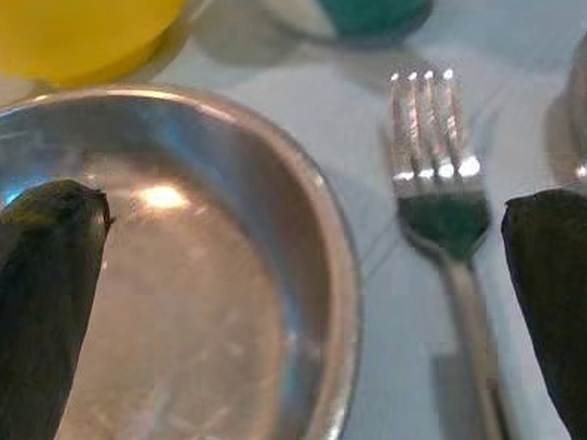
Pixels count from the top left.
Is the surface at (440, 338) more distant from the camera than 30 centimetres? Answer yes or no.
No.
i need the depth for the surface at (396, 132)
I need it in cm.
Around 18.5 centimetres.
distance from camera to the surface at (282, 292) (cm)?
Around 15.2 centimetres.
